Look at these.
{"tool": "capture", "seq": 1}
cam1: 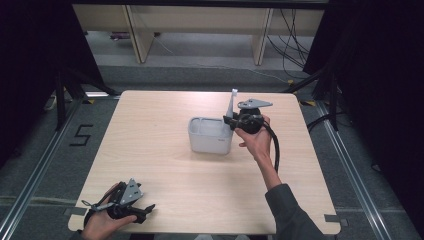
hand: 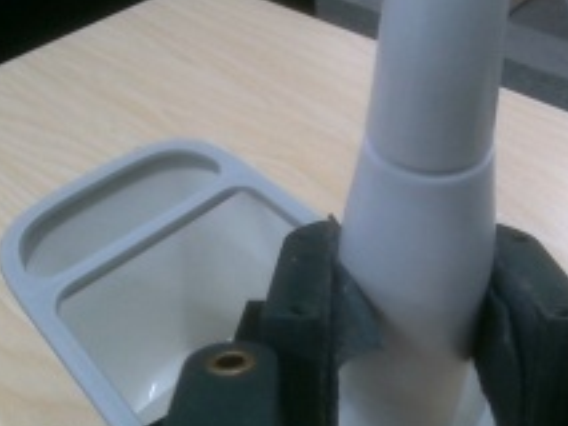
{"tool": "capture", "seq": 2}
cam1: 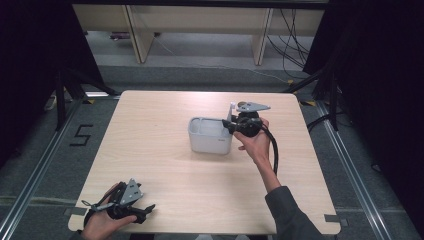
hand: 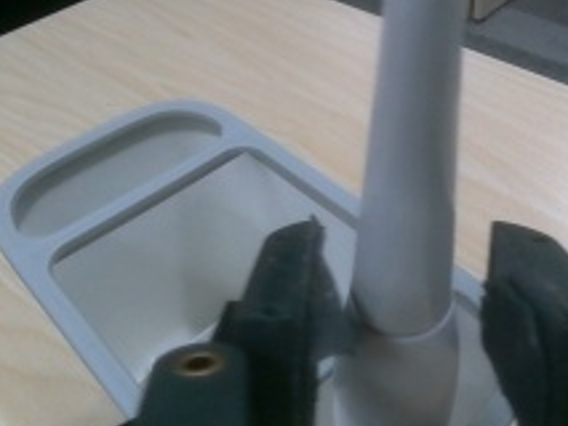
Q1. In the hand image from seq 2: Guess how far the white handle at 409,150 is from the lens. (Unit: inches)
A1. 3.0

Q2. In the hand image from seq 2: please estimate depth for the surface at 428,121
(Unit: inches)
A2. 2.9

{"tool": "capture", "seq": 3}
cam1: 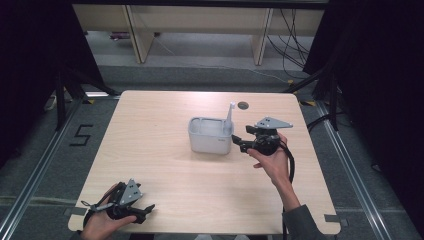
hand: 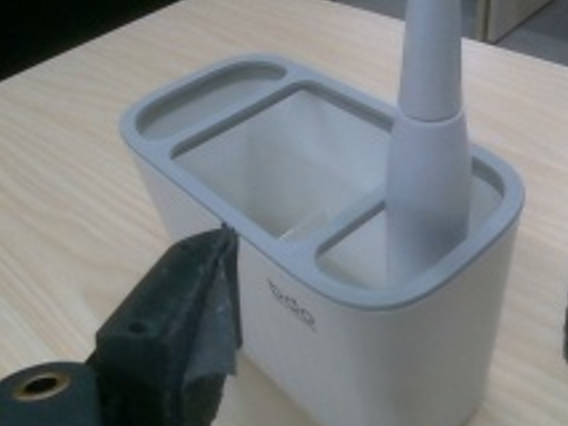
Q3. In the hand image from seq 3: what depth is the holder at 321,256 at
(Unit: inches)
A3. 6.9

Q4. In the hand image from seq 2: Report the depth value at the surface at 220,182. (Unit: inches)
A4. 7.5

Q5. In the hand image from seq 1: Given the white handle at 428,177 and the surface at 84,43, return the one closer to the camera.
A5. white handle at 428,177

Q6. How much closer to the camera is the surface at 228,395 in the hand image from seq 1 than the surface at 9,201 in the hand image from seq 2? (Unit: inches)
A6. 4.3

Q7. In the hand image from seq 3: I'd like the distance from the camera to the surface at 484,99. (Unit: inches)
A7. 16.0

